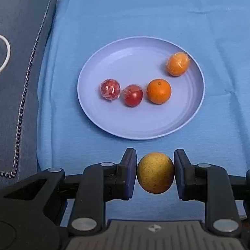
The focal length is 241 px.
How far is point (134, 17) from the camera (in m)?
0.503
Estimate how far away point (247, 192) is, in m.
0.092
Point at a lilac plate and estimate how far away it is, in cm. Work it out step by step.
Position in the image: (112, 119)
Opposite edges: (77, 88), (204, 88)
Apparent size = 204 - 77 = 127 px
Physical size ≈ 20.1 cm
Distance from the camera = focal length · physical size / apparent size = 241 · 20.1 / 127 = 38.1 cm
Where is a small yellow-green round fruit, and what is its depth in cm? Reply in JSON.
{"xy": [155, 173], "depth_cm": 12.4}
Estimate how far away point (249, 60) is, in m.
0.441
